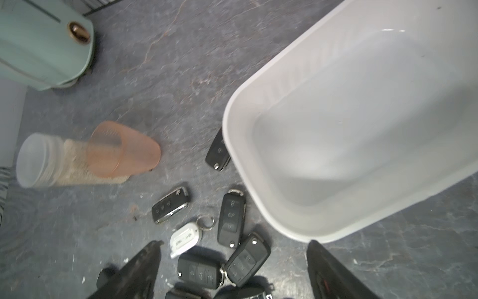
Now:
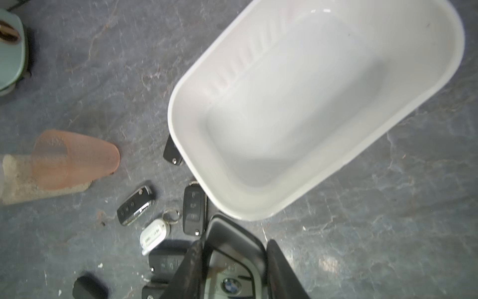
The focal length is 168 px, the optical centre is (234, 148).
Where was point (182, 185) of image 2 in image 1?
[220, 191]
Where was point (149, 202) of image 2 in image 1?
[184, 204]
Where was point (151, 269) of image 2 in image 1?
[179, 274]
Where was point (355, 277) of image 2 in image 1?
out of view
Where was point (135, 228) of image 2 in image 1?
[166, 229]
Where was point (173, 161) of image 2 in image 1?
[215, 166]
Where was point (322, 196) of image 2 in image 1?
[380, 228]
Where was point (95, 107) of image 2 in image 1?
[143, 106]
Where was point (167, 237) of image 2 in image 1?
[198, 243]
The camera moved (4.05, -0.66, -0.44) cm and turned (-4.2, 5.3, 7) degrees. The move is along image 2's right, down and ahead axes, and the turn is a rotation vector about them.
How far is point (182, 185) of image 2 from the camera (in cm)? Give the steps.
Same point in image 1: (220, 191)
Lens distortion: small
With the camera's turn undone = (220, 191) rotated by (4.2, -5.3, -7) degrees = (209, 181)
Disparity in x = 209 - 182 = 27 px
Pixels from centre = 209 - 234 = -25 px
Depth = (focal length * move right - pixels from centre * move ahead) / disparity = (168 * 4.05 - (-25) * (-0.44)) / 27 = (680.4 - 11) / 27 = 669.4 / 27 = 24.8 cm
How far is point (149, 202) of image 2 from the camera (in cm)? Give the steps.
Same point in image 1: (184, 204)
Lens distortion: small
With the camera's turn undone = (184, 204) rotated by (4.2, -5.3, -7) degrees = (175, 199)
Disparity in x = 175 - 149 = 26 px
Pixels from centre = 175 - 234 = -59 px
Depth = (focal length * move right - pixels from centre * move ahead) / disparity = (168 * 4.05 - (-59) * (-0.44)) / 26 = (680.4 - 25.96) / 26 = 654.44 / 26 = 25.2 cm
